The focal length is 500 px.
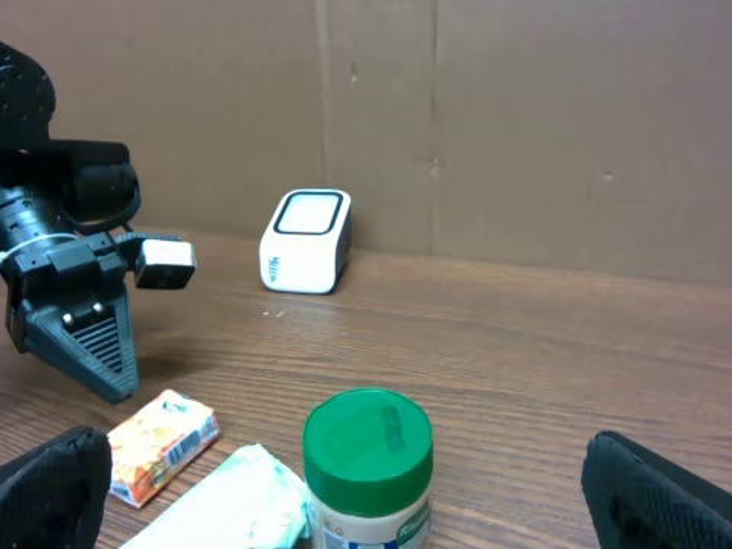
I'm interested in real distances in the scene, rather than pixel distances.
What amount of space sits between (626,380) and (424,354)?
16.5cm

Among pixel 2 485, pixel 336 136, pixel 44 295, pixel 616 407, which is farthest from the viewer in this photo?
pixel 336 136

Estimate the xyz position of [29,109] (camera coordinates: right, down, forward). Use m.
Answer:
(-0.235, -0.116, 0.335)

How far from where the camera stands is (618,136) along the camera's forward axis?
1.725 feet

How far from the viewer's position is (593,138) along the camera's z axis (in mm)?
534

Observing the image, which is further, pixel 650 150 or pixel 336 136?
pixel 336 136

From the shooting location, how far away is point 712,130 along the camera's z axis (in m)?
0.495

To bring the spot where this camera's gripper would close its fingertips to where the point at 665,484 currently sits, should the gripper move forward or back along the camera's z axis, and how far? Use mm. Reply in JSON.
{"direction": "back", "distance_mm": 22}

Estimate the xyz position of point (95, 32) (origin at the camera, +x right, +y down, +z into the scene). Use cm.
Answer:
(-40.2, -35.9, 71.3)

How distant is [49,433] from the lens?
368mm

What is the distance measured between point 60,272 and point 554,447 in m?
0.354

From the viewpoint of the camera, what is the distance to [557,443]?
1.148 ft

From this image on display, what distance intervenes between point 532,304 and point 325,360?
23.1cm

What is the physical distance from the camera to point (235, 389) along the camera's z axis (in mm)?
413

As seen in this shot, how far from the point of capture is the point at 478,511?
0.301m

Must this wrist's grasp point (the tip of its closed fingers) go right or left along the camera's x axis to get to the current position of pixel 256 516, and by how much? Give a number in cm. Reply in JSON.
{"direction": "left", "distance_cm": 5.6}

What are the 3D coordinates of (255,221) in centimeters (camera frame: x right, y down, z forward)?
(-16.7, -7.9, 74.0)

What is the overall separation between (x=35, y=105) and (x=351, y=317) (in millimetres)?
326

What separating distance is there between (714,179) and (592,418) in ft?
1.021

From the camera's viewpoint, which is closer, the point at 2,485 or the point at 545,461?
the point at 2,485

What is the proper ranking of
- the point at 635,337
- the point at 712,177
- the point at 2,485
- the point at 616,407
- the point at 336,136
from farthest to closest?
the point at 336,136 → the point at 712,177 → the point at 635,337 → the point at 616,407 → the point at 2,485

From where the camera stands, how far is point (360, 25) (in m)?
0.572

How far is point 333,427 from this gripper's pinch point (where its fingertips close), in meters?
0.163

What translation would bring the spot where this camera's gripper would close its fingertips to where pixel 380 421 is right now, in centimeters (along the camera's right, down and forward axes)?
(1.1, 4.1, 15.9)

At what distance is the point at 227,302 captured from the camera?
0.553 meters

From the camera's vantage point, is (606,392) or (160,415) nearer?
(160,415)

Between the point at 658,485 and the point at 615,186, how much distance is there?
0.540 metres
